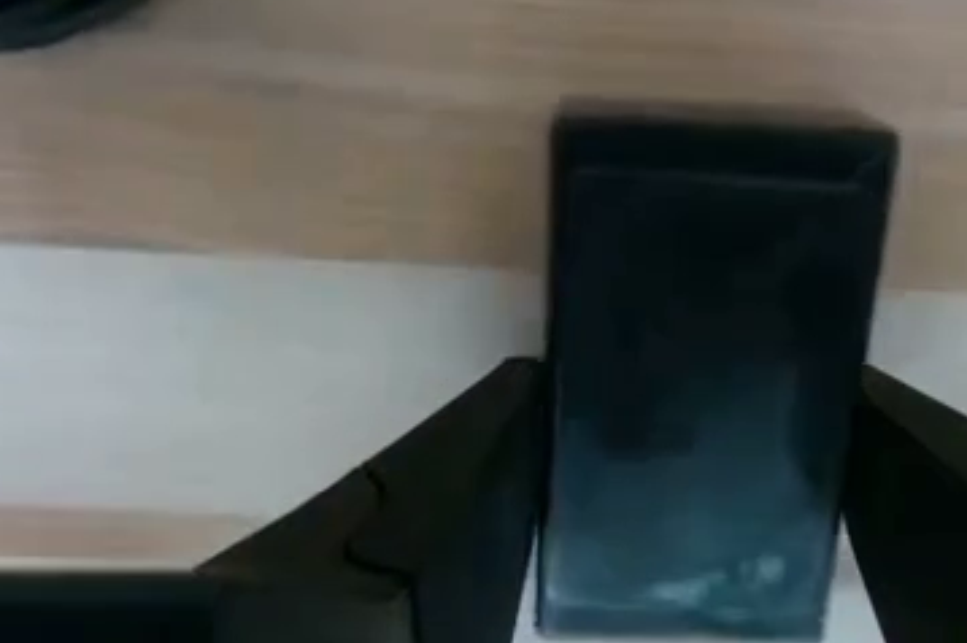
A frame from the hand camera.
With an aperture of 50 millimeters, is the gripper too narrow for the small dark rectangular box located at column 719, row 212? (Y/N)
N
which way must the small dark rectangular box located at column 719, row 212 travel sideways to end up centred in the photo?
left
